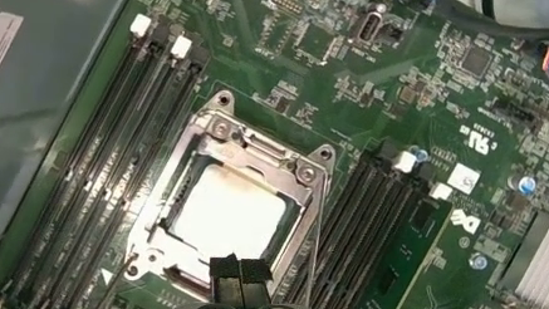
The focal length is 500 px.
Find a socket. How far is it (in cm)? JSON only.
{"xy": [230, 210], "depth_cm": 23.7}
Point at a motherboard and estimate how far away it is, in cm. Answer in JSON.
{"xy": [462, 197], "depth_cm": 24.7}
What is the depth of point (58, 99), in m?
0.221
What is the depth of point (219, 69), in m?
0.243
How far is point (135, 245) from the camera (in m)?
0.243
